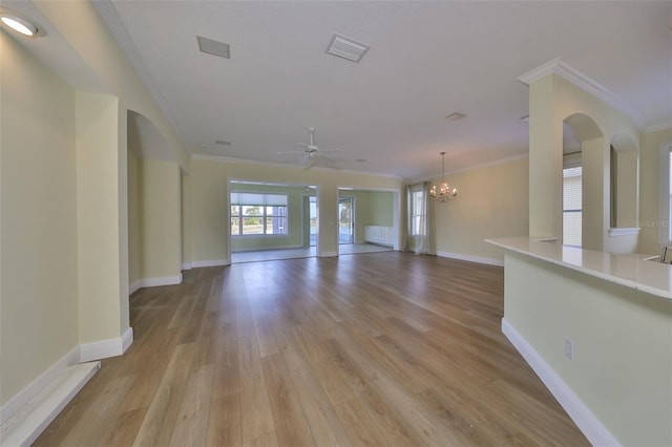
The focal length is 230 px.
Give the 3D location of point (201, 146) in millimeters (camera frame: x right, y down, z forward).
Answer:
(-2768, -1583, 4676)

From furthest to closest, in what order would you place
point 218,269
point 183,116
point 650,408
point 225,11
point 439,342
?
point 218,269 → point 183,116 → point 439,342 → point 225,11 → point 650,408

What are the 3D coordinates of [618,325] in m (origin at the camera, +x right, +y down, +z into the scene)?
(1.26, 0.46, 1.02)

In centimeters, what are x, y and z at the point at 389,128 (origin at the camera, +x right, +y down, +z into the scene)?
(87, -156, 374)

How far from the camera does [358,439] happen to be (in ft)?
3.74

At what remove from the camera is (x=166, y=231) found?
12.4 feet

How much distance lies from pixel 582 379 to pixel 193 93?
4.14m

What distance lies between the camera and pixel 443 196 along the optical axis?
6441 mm

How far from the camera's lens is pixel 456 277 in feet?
14.3

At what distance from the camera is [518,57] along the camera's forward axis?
6.79 ft

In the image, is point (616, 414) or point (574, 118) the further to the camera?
point (574, 118)

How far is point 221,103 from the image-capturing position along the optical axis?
2.95m

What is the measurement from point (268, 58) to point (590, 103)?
3472 millimetres

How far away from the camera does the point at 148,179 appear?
364 centimetres

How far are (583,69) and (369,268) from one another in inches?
169

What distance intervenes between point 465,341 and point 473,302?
45.4 inches

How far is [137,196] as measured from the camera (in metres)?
3.48

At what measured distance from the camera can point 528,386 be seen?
1.51 metres

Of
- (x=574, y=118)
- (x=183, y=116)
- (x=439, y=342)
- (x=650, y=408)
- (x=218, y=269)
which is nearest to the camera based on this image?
(x=650, y=408)

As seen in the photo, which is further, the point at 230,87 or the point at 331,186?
the point at 331,186

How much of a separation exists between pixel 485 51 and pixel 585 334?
2258mm

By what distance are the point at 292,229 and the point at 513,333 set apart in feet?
25.3
